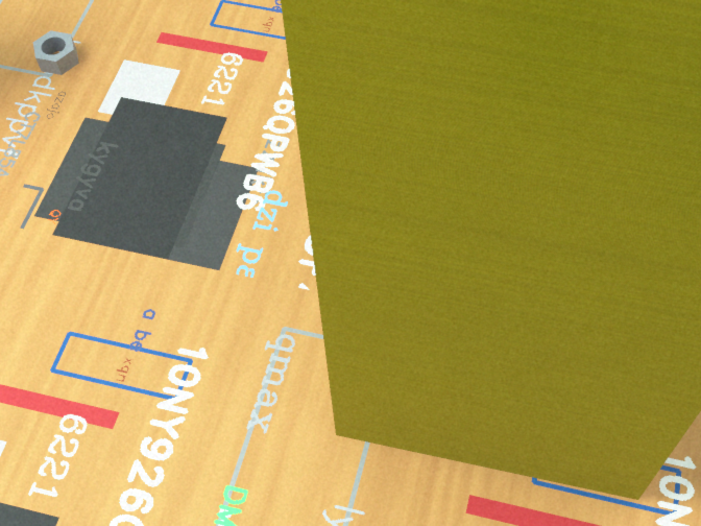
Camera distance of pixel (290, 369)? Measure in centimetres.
55.6 cm

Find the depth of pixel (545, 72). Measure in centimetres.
26.1 cm

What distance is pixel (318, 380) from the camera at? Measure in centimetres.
55.2 cm

